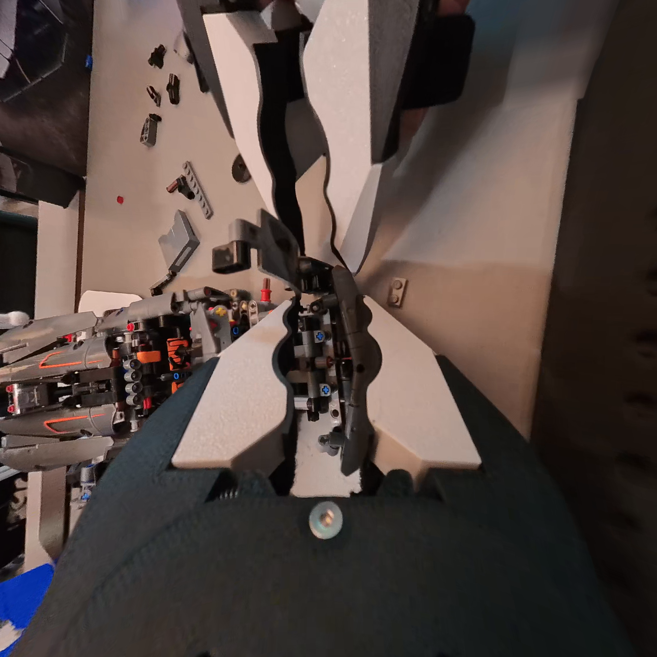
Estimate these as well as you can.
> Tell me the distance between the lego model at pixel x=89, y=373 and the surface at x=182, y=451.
182mm or so.
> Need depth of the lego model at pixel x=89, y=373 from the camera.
It's about 191mm away.
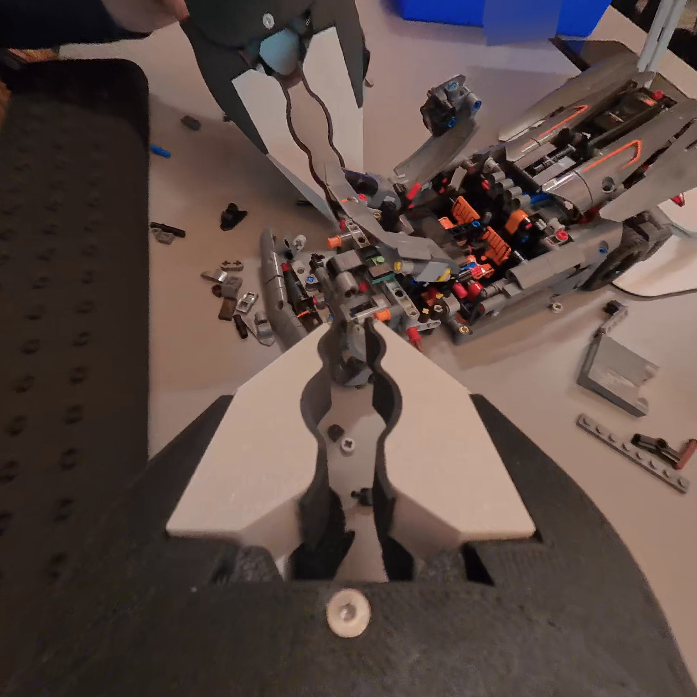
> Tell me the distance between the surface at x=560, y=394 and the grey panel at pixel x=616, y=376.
37mm or so.
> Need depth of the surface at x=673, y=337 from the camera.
It's about 258mm away.
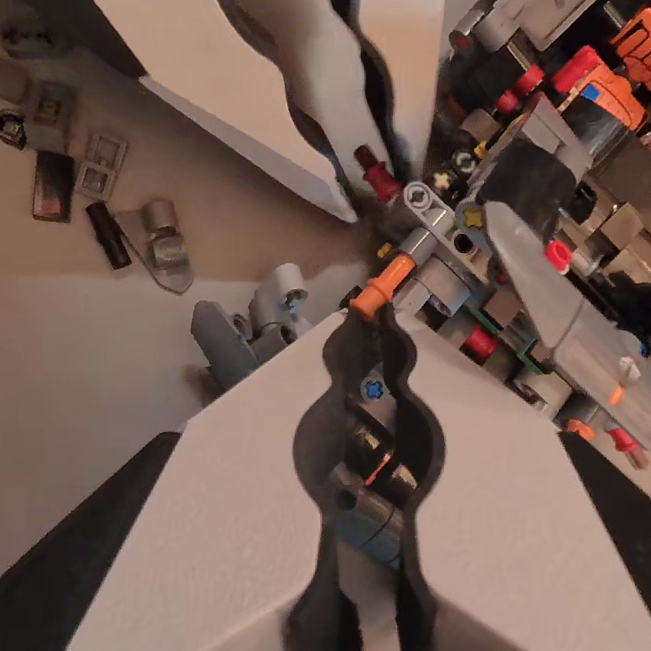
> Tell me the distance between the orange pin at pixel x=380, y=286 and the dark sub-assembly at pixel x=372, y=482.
48mm or so.
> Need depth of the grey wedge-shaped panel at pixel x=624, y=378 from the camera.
It's about 97mm away.
